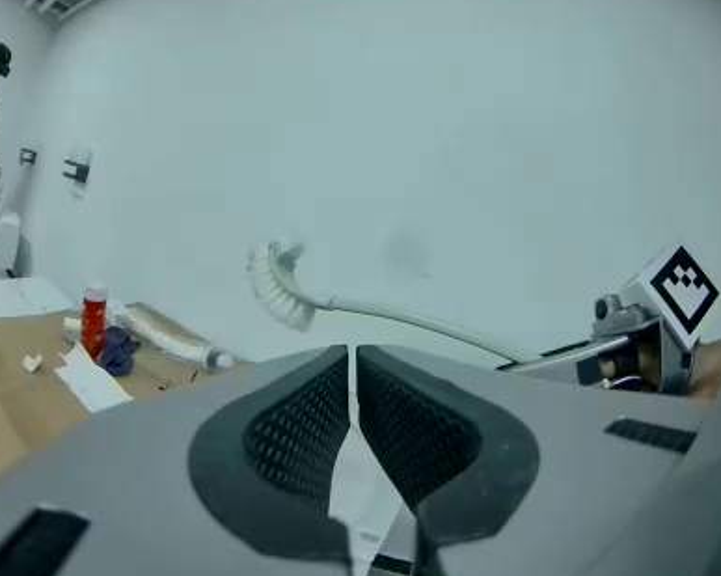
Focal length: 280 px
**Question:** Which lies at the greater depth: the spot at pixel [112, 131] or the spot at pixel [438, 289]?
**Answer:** The spot at pixel [112, 131] is further away.

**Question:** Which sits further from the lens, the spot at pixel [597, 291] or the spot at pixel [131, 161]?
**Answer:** It's the spot at pixel [131, 161].

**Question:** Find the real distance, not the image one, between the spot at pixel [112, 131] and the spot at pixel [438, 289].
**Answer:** I'd say 1.585 meters.

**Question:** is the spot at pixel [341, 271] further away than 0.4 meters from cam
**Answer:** Yes

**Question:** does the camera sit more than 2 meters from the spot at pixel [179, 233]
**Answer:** No

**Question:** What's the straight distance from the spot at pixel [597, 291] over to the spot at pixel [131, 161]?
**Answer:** Roughly 1.720 meters in a straight line.

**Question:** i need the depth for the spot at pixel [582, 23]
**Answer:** I'd say 0.510 meters.

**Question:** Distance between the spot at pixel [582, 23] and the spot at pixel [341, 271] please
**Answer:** I'd say 1.126 meters.

